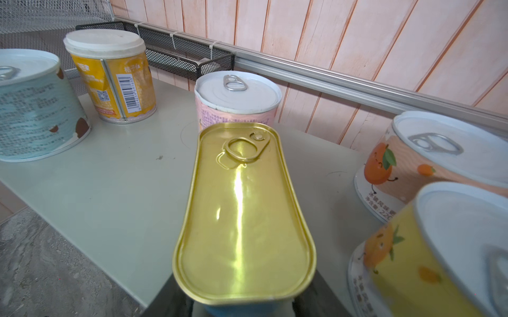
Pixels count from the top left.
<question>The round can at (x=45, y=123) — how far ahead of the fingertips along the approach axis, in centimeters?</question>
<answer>8.2 cm</answer>
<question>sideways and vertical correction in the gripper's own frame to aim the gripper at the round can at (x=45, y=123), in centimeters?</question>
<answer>16.0 cm to the left, then 4.4 cm up</answer>
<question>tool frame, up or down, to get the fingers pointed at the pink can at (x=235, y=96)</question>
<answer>up</answer>
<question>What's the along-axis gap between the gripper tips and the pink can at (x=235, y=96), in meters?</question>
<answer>0.083 m</answer>
